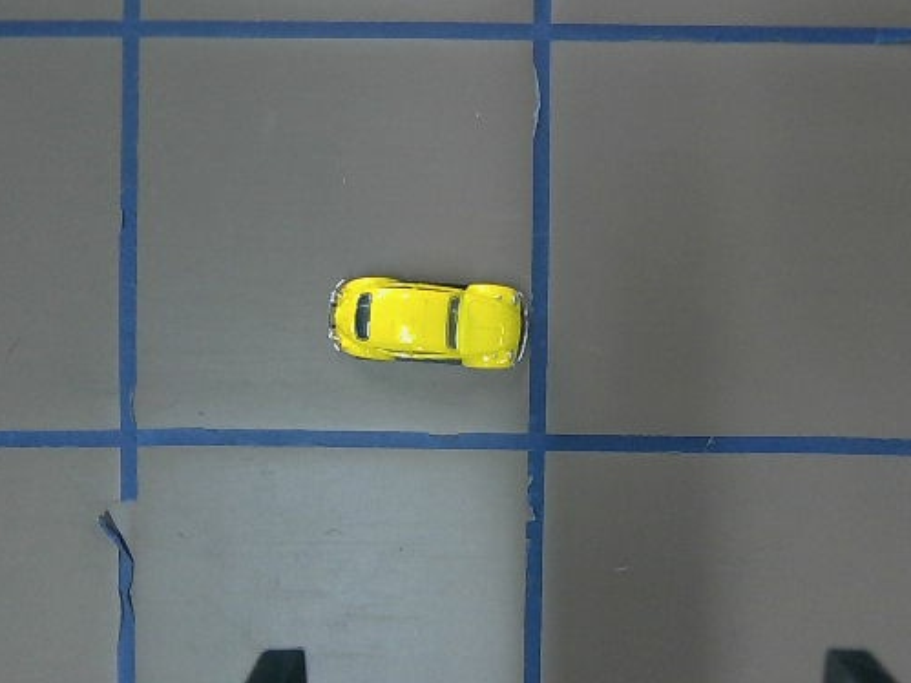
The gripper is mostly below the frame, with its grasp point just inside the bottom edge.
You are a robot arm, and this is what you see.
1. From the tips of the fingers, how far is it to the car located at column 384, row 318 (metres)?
Close to 0.327 m.
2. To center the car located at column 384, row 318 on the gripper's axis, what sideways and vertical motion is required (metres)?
You'd move 0.073 m to the left and 0.051 m up.
